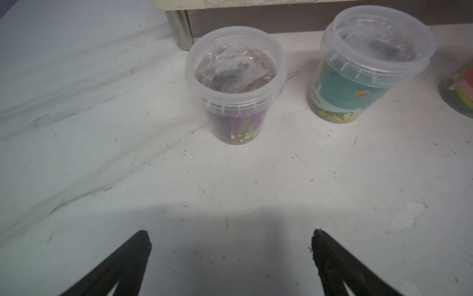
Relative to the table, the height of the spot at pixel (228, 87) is 6 centimeters.
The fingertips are 3 centimeters off the table.
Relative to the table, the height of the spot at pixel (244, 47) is 6 centimeters.
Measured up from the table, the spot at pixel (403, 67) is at 6 centimeters.
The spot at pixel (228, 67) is 6 centimeters above the table.
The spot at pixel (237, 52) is 6 centimeters above the table.
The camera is 14 centimeters above the table.
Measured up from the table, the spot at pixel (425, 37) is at 6 centimeters.
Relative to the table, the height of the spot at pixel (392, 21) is 6 centimeters.
